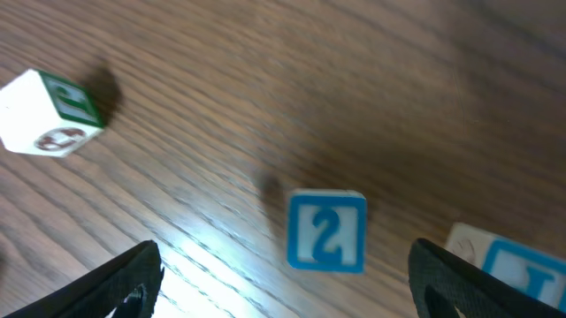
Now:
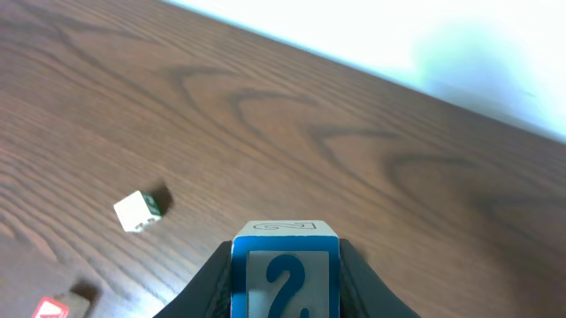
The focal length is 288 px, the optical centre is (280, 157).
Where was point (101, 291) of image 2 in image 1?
[7, 260]
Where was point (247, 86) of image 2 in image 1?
out of view
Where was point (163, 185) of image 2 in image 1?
[103, 68]
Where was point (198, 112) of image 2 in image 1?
out of view
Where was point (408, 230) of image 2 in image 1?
out of view
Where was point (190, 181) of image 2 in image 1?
[155, 57]
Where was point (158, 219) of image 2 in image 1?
[95, 133]
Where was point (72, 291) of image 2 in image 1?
out of view
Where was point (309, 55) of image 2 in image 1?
out of view
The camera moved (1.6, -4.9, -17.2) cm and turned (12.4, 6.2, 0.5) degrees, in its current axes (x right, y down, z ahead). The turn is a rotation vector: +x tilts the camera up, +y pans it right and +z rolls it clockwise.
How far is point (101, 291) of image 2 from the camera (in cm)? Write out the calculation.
In image 1: (7, 260)
Lens distortion: small
Without the rotation = (7, 260) rotated by (-12.4, -6.2, -0.5) degrees = (-99, 361)
Disparity in x = -99 - 101 = -200 px
Pixels from centre = -99 - 280 = -379 px
Depth = (focal length * move right - pixels from centre * move ahead) / disparity = (288 * 1.6 - (-379) * (-17.2)) / (-200) = (460.8 - 6518.8) / (-200) = -6058 / (-200) = 30.3 cm
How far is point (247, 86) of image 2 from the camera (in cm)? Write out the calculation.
In image 1: out of view, so can't triangulate
Estimated depth ~ 36.6 cm
